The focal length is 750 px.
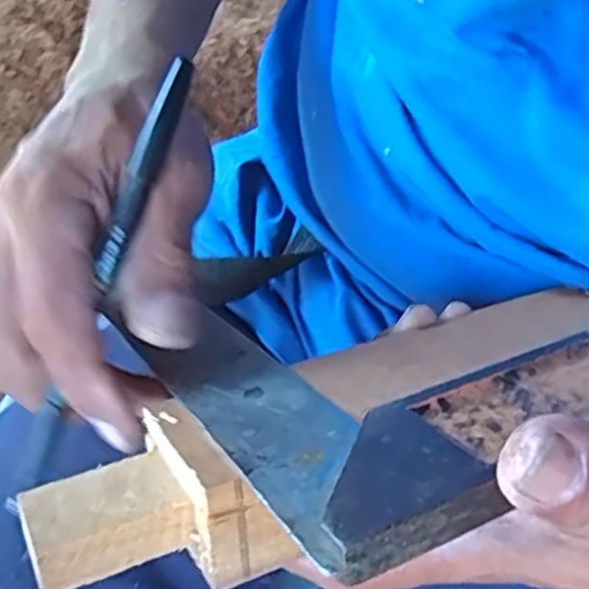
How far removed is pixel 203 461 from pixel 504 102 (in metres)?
0.165

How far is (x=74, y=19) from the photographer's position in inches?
34.61

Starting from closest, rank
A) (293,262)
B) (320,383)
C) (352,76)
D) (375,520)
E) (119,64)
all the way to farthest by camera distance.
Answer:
(375,520) < (320,383) < (119,64) < (352,76) < (293,262)

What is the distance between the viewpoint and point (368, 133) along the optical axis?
30.3cm

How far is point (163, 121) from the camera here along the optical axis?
0.237 m

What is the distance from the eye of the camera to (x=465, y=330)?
263mm

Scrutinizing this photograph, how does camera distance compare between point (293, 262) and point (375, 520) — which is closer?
point (375, 520)

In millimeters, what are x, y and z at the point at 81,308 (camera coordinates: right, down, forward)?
(-63, 4, 224)

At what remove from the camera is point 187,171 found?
0.806ft

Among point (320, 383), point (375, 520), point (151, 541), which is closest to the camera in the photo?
point (375, 520)

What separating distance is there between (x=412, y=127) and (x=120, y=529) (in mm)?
180

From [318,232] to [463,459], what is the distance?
0.196 meters

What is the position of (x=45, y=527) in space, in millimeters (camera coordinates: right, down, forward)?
(-61, 57, 187)

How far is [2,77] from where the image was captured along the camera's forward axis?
75.8 centimetres

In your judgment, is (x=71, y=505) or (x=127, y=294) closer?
(x=71, y=505)

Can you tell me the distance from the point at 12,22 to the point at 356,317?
662mm

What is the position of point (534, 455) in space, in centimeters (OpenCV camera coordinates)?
(4.8, 3.2, 15.2)

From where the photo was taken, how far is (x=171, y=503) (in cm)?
19.2

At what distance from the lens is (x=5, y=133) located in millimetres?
742

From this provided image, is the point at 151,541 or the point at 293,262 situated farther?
the point at 293,262

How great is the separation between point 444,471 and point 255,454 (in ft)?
0.161

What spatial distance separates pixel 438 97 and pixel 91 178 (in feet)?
0.423

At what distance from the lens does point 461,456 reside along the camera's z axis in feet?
0.575
